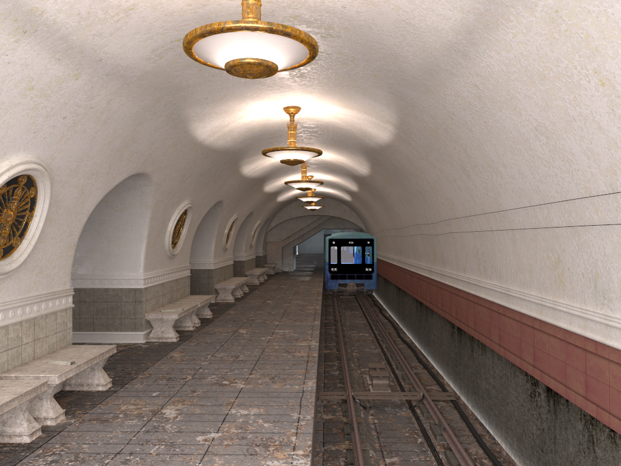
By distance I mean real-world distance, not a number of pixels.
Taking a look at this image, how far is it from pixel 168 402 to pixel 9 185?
9.50 ft

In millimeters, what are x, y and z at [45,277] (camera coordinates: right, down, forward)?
(-3078, 517, 6240)

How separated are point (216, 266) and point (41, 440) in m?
11.1

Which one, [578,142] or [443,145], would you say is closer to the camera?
[578,142]

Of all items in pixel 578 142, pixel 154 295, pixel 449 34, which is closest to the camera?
pixel 578 142

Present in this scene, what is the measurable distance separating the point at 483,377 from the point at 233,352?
396 cm

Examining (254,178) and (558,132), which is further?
(254,178)

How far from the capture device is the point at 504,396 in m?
7.31

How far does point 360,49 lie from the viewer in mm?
5771

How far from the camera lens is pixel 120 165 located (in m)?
7.22

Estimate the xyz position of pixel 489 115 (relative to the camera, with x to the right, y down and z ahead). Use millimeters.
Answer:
(1763, -1158, 5307)

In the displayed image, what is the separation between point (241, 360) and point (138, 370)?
1.51 m

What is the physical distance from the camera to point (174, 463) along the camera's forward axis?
14.5ft

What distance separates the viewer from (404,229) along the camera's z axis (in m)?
14.8

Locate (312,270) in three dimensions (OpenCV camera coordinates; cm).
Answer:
(9, 218, 3138)

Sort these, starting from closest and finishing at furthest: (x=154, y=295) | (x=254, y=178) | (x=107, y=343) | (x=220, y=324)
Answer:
(x=107, y=343) → (x=154, y=295) → (x=220, y=324) → (x=254, y=178)

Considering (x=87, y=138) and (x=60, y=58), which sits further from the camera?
(x=87, y=138)

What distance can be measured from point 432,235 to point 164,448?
25.3ft

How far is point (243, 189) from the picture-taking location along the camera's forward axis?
15.5 m

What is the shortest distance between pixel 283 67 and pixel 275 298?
13.0 metres

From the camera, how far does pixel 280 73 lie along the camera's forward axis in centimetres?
701

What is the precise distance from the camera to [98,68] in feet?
16.7

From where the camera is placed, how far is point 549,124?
4391 mm
